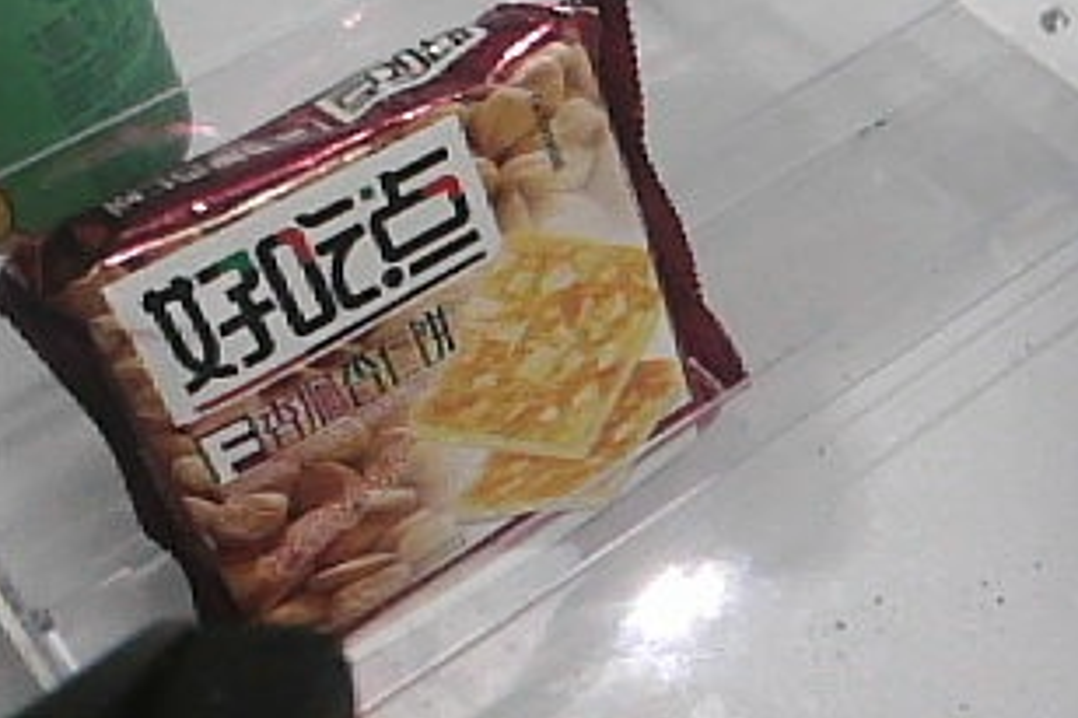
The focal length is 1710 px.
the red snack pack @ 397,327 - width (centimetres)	13
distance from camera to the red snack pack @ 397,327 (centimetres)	37
